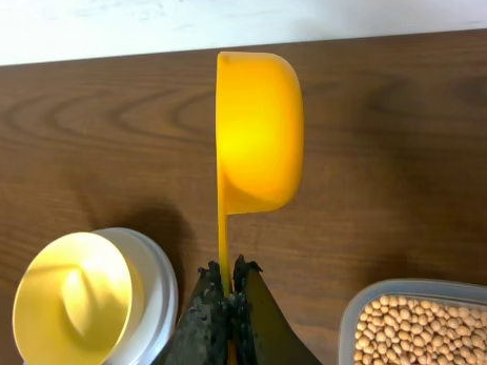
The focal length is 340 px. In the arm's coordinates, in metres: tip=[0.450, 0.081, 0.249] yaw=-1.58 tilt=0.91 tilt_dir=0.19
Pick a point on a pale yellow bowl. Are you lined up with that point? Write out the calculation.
Pale yellow bowl: pixel (72, 307)
Going straight down, the gripper lands at: (286, 329)
Offset right in the picture ≈ -0.204 m
Offset up in the picture ≈ 0.017 m
Picture right, in the arm's axes = (cos(yaw), sin(yaw)) = (cos(-1.58), sin(-1.58)) = (-0.009, -1.000)
Picture up, in the arm's axes = (-sin(yaw), cos(yaw)) = (1.000, -0.009)
Move = offset right · picture right + offset up · picture up = -0.204 · (-0.009, -1.000) + 0.017 · (1.000, -0.009) = (0.019, 0.204) m
Goal = tip + move = (0.450, 0.081) + (0.019, 0.204) = (0.469, 0.285) m
Length of the move = √(0.019² + 0.204²) = 0.205 m
Lined up (within 0.02 m)? 0.205 ≥ 0.02, so no
